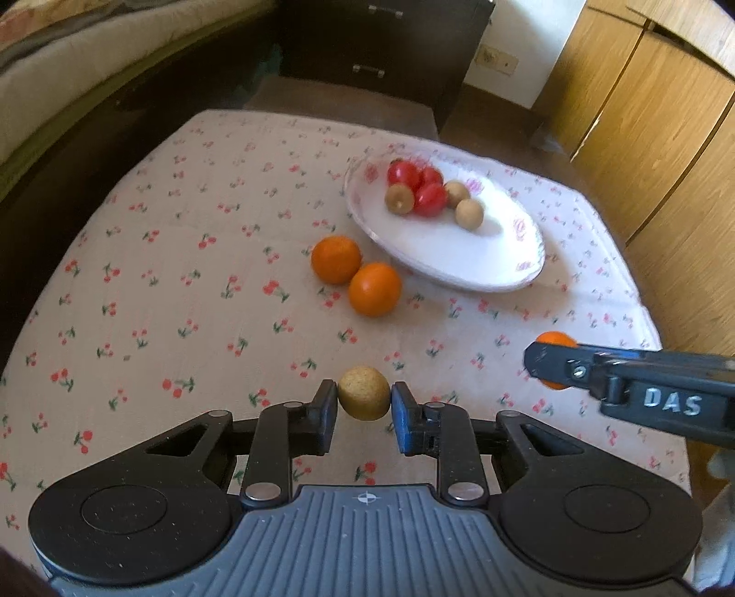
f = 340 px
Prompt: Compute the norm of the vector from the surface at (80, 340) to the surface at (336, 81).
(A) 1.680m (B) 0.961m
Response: B

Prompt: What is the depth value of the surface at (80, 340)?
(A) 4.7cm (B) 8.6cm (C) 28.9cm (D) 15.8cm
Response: D

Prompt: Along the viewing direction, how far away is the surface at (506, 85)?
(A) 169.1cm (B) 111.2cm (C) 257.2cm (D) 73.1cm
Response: B

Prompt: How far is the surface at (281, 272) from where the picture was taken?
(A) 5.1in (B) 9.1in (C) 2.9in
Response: B

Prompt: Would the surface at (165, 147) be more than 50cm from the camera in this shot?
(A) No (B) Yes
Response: A

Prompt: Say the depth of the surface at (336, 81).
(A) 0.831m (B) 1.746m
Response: A

